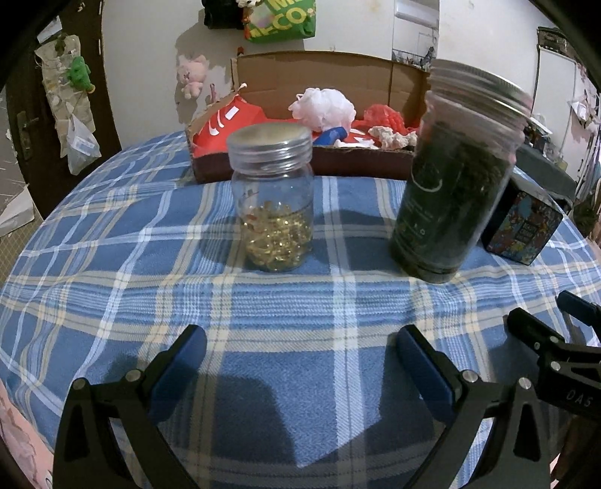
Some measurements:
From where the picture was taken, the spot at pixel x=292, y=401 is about 9 centimeters away.
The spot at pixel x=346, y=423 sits 8 centimeters from the camera.
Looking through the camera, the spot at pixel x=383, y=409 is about 8 centimeters away.
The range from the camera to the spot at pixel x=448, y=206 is 10 centimeters.
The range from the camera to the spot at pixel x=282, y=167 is 9 centimeters.
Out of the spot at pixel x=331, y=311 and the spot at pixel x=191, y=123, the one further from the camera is the spot at pixel x=191, y=123.
